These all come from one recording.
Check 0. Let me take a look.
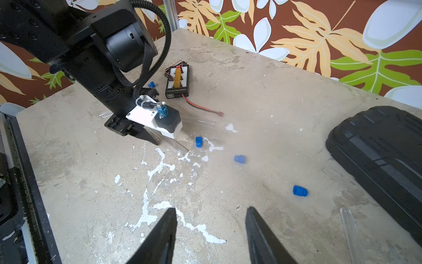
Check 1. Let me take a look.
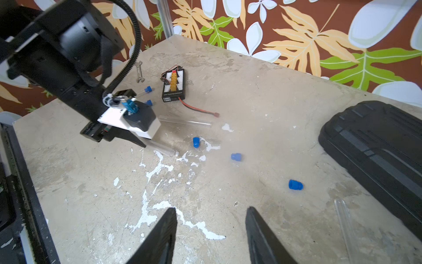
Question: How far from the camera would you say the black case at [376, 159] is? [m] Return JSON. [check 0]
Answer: {"estimate_m": 0.229}

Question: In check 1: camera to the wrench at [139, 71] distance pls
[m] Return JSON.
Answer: {"estimate_m": 0.571}

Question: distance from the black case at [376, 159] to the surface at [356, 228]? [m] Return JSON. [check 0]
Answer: {"estimate_m": 0.105}

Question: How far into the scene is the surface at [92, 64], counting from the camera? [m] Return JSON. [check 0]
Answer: {"estimate_m": 0.201}

